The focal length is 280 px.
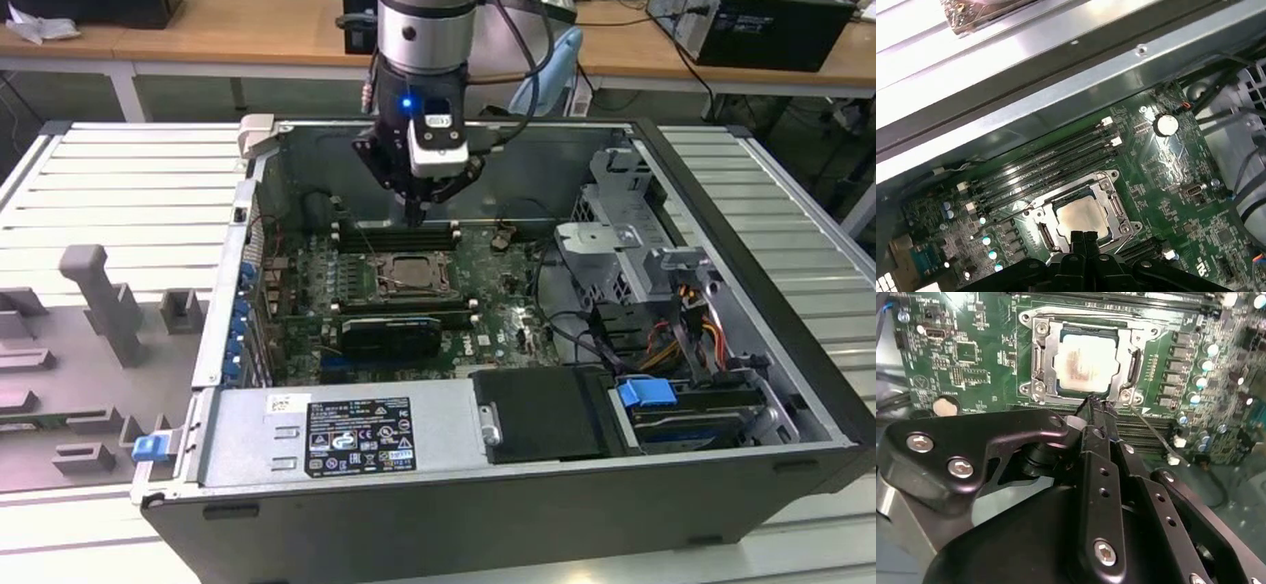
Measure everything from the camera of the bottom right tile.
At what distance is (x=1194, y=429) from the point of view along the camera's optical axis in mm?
251

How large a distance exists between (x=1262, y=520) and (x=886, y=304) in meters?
0.295

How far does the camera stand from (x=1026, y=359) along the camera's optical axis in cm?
21.8

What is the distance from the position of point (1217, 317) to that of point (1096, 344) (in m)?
0.082

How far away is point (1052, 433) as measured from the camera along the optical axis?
0.104 metres

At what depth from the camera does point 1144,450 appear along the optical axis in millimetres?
263

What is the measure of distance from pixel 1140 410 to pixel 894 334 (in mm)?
200

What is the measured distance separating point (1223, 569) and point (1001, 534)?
0.069 meters

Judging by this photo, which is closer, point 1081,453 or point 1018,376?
point 1081,453

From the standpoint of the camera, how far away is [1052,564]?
0.062 meters

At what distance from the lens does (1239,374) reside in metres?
0.220

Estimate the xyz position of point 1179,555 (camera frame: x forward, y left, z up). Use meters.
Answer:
(0.071, -0.027, -0.029)

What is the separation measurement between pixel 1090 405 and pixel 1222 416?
15.1cm

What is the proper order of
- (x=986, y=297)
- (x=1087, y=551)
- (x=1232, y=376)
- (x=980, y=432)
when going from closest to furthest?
1. (x=1087, y=551)
2. (x=980, y=432)
3. (x=986, y=297)
4. (x=1232, y=376)

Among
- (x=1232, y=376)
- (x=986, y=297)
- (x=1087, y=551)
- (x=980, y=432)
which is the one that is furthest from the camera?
(x=1232, y=376)

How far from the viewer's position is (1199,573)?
0.068m

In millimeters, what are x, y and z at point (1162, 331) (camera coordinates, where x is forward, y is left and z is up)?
(203, -67, 79)

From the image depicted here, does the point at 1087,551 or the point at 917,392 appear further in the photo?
the point at 917,392

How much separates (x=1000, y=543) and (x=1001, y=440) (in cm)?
3.4

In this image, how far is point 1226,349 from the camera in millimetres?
210

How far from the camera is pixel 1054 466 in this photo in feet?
0.369

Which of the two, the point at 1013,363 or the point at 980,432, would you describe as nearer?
the point at 980,432

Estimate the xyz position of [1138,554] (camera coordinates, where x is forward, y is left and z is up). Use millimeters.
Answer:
(75, -18, -31)
